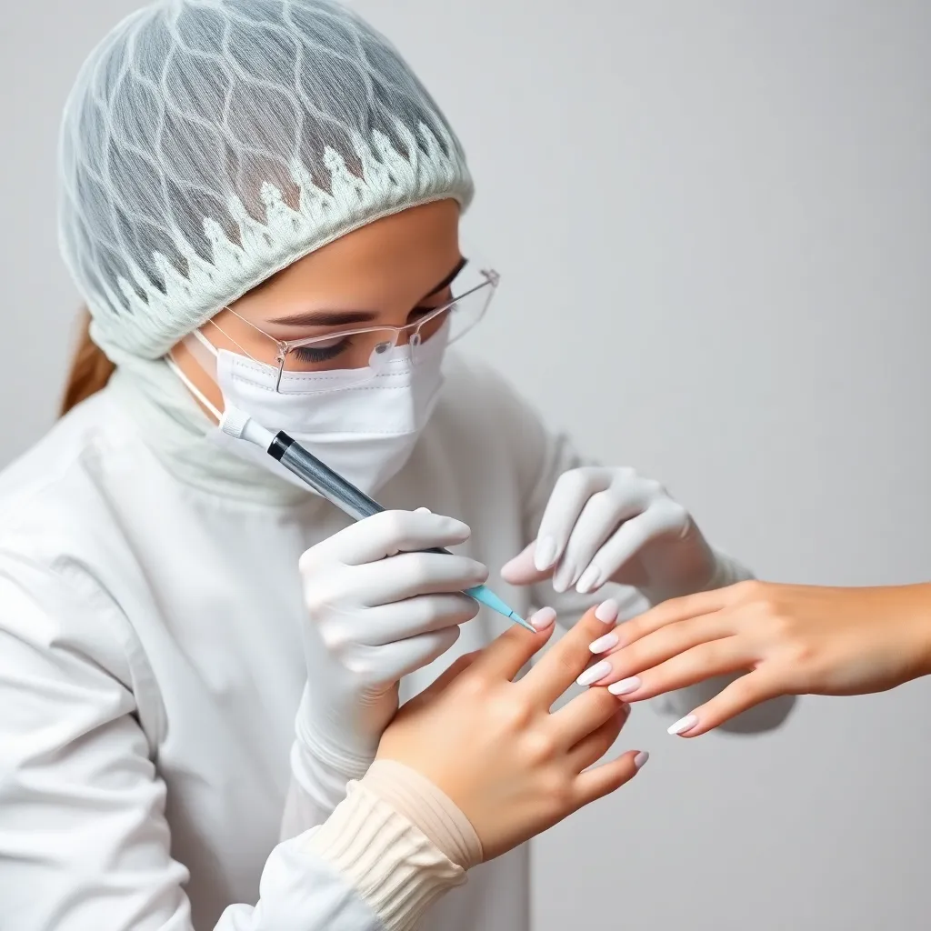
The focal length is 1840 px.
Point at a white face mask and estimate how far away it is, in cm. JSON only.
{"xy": [334, 409], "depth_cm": 96.4}
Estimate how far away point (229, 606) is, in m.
1.003
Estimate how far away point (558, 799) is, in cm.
88.0
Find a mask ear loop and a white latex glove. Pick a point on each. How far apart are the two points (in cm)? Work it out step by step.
Mask ear loop: pixel (203, 361), depth ≈ 96.4 cm
White latex glove: pixel (376, 625), depth ≈ 88.7 cm
Offset across the image ≈ 16.2 cm
Depth offset = 96.4 - 88.7 = 7.7 cm
Total distance = sqrt(offset across the image^2 + depth offset^2) = sqrt(16.2^2 + 7.7^2) = 17.9 cm
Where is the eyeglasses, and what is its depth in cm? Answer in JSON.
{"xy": [382, 338], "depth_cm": 94.0}
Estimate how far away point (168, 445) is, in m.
0.989
